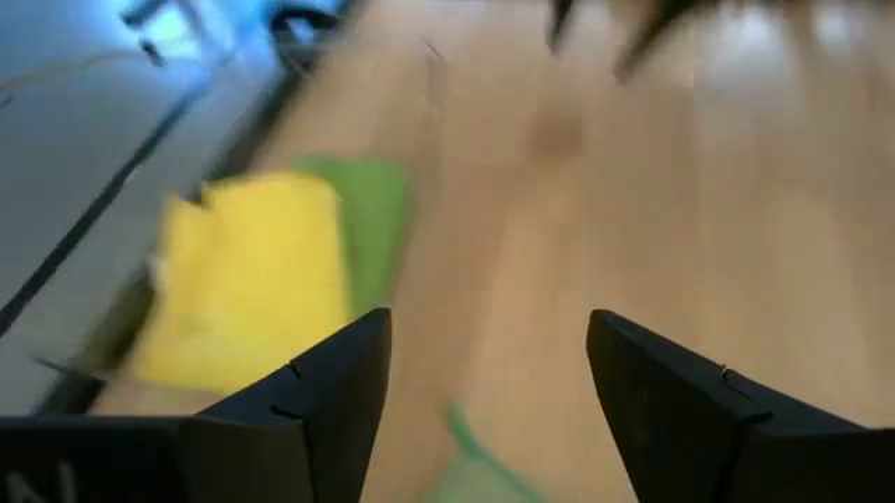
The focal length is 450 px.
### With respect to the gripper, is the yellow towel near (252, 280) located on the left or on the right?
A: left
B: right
A: left

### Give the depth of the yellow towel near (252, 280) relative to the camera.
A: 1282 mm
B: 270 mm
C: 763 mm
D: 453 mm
B: 270 mm

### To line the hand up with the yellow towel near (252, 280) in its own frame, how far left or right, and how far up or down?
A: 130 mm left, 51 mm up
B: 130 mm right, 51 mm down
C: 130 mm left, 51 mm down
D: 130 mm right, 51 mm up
C: 130 mm left, 51 mm down

